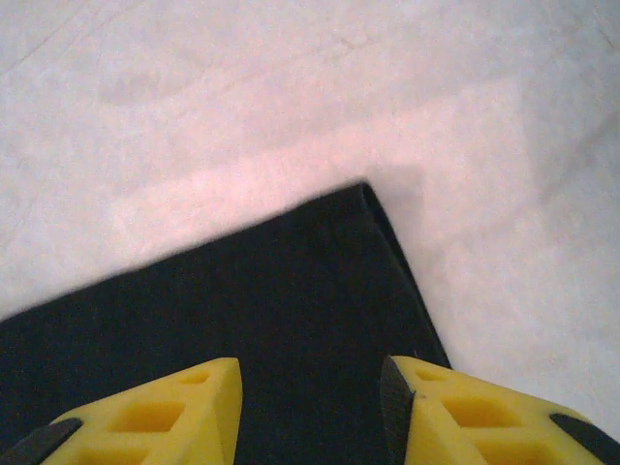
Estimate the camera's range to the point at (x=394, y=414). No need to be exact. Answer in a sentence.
Relative to the camera, the point at (x=394, y=414) sits at a depth of 0.08 m.

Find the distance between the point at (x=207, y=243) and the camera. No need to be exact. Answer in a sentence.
The camera sees the point at (x=207, y=243) at a depth of 0.16 m.

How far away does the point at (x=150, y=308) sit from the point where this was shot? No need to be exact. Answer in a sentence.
The point at (x=150, y=308) appears at a camera distance of 0.16 m.

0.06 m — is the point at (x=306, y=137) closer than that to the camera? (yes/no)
no

